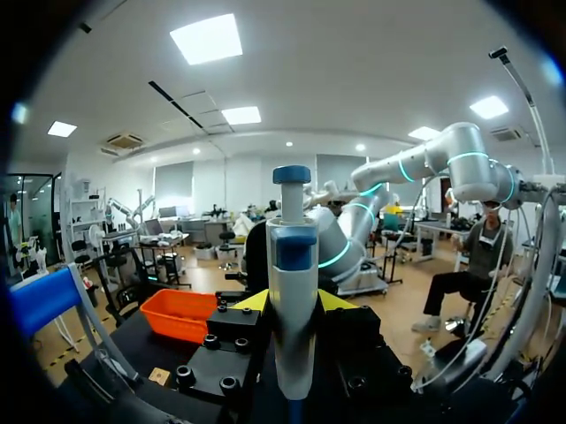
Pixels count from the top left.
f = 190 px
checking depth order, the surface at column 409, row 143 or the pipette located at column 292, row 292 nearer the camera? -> The pipette located at column 292, row 292.
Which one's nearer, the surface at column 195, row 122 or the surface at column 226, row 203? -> The surface at column 195, row 122.
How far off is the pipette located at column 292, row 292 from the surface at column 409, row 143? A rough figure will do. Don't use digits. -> Five hundred thirteen centimetres.
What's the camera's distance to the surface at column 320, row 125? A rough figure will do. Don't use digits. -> Three hundred forty-one centimetres.
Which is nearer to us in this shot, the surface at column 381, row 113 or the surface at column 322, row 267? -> The surface at column 322, row 267.
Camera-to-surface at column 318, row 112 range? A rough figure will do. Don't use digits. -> Two hundred eighty-one centimetres.
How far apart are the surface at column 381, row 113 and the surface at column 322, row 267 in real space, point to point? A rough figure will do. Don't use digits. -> Three hundred thirty centimetres.
